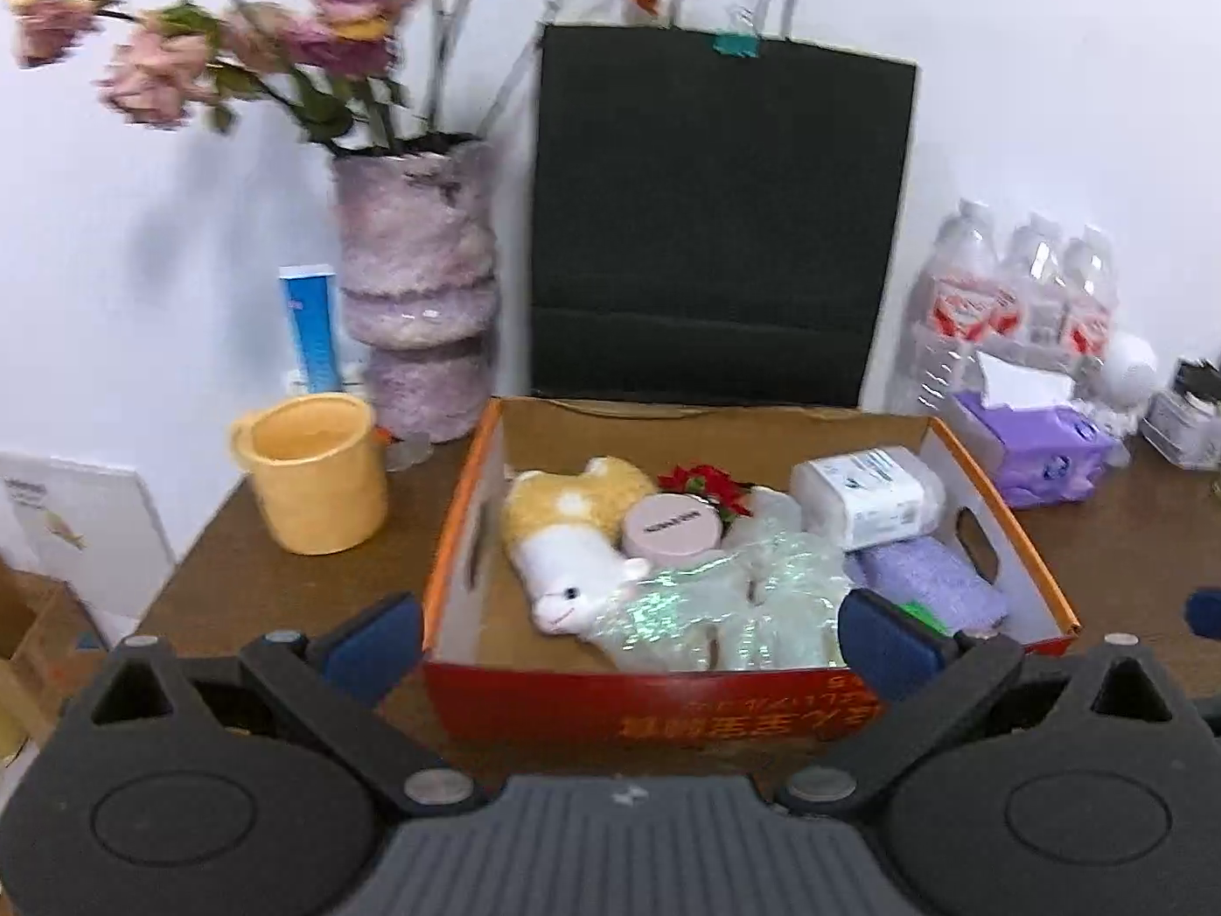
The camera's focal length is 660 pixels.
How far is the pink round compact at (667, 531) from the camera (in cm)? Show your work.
Actual span ~ 5.6 cm
Opposite edges: (623, 531), (721, 531)
Span in the image = 721 - 623 = 98 px
Distance = focal length * actual span / span in the image = 660 * 5.6 / 98 = 37.7 cm
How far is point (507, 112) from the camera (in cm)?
48.2
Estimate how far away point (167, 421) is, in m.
0.660
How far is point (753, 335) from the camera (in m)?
0.455
